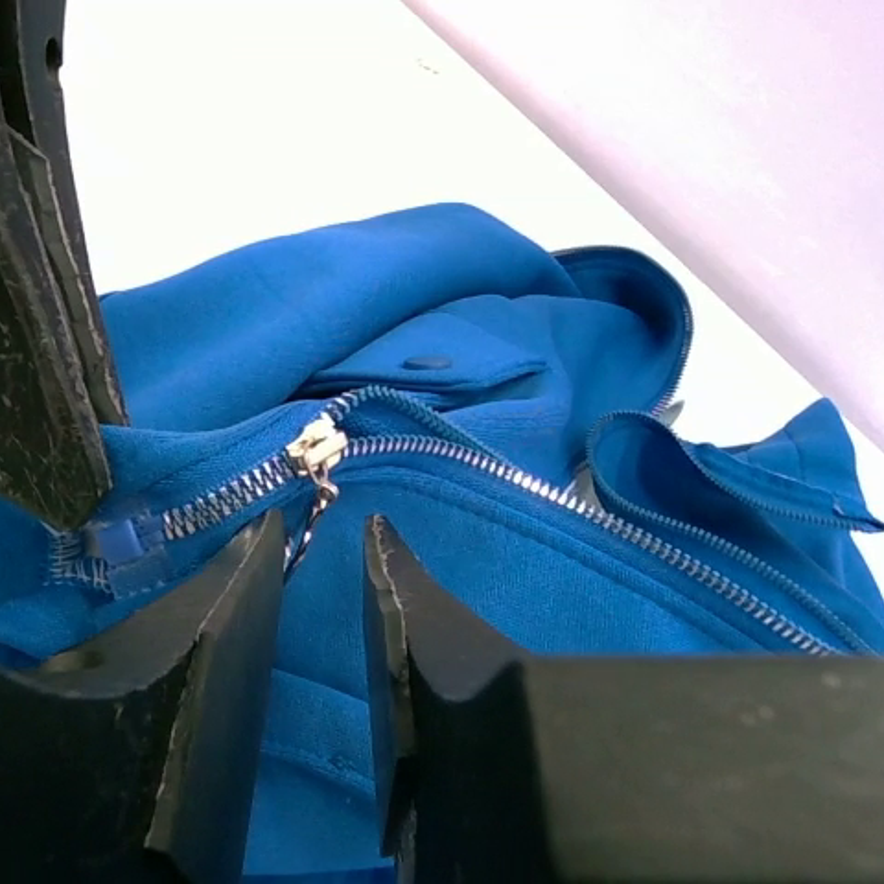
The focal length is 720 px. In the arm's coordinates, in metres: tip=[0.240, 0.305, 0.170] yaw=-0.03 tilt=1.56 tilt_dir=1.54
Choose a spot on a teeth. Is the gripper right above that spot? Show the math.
Teeth: pixel (232, 498)
Spot straight below the gripper: (187, 743)
Gap right in the picture ≈ -0.019 m (as if seen from straight overhead; perspective puts the point's pixel right of the landing spot)
Gap up in the picture ≈ 0.003 m
Picture right, in the arm's axes = (cos(yaw), sin(yaw)) = (cos(-0.03), sin(-0.03)) = (1.000, -0.030)
Picture up, in the arm's axes = (-sin(yaw), cos(yaw)) = (0.030, 1.000)
Move = gap right × picture right + gap up × picture up = -0.019 × (1.000, -0.030) + 0.003 × (0.030, 1.000) = (-0.019, 0.004) m
Goal = tip + move = (0.240, 0.305) + (-0.019, 0.004) = (0.221, 0.309) m
Length of the move = √((-0.019)² + 0.004²) = 0.019 m
Lined up (within 0.02 m)? 0.019 < 0.02, so yes
